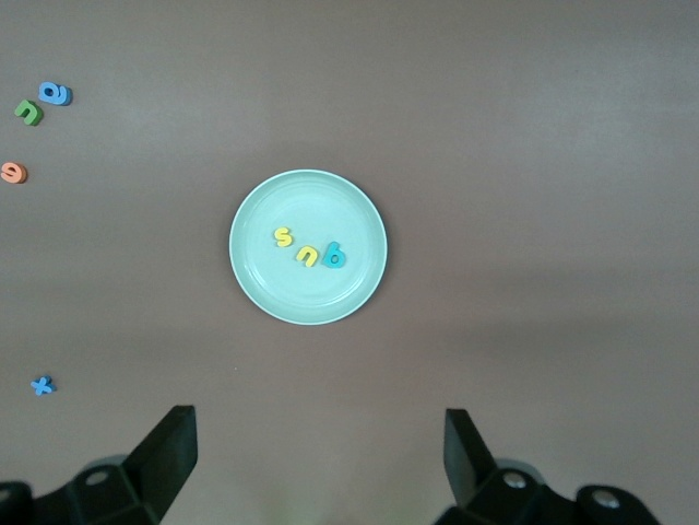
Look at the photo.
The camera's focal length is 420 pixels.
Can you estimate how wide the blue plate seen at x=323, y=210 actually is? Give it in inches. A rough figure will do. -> 8 in.
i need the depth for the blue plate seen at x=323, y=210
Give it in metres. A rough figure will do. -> 0.54 m.
